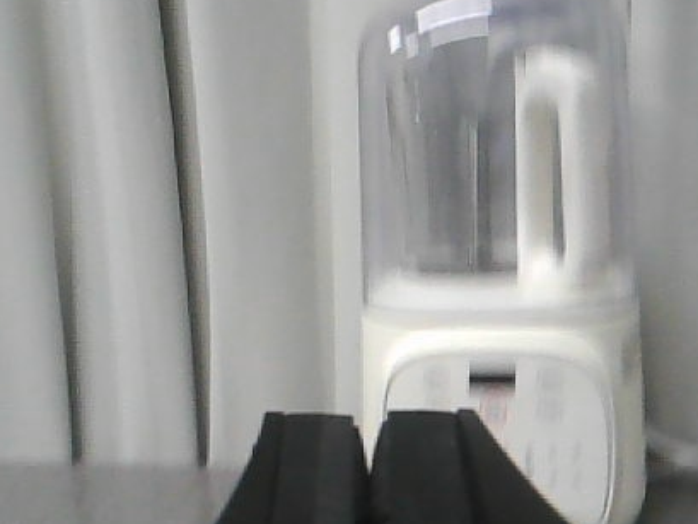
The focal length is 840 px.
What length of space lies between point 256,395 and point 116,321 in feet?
0.515

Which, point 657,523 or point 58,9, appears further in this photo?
point 58,9

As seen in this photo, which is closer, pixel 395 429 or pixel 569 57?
pixel 395 429

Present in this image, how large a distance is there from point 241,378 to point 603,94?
16.20 inches

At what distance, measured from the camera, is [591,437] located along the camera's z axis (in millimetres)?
531

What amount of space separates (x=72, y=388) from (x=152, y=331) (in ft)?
0.385

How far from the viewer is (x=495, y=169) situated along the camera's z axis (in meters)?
0.600

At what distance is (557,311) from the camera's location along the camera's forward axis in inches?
21.50

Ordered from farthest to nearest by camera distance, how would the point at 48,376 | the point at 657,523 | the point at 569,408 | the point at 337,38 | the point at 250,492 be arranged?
the point at 48,376 → the point at 337,38 → the point at 657,523 → the point at 569,408 → the point at 250,492

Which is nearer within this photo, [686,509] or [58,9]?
[686,509]

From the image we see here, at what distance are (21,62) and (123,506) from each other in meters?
0.417

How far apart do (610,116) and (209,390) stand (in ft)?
1.460

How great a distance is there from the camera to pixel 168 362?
79.8 centimetres

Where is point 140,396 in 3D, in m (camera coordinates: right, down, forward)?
(-0.197, 0.128, 0.810)

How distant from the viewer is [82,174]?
819 millimetres

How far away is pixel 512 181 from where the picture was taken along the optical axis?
59.6 centimetres

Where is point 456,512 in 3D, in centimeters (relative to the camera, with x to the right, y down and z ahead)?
(1.1, 2.6, 8.9)

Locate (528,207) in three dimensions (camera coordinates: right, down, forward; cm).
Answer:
(12.5, -3.8, 58.5)

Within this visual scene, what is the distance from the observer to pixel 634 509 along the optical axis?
22.06 inches

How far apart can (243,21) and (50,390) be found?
39.9 centimetres

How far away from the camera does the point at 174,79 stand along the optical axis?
78.4 cm

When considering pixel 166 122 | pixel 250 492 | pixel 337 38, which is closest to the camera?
pixel 250 492

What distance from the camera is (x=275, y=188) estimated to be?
0.765 m
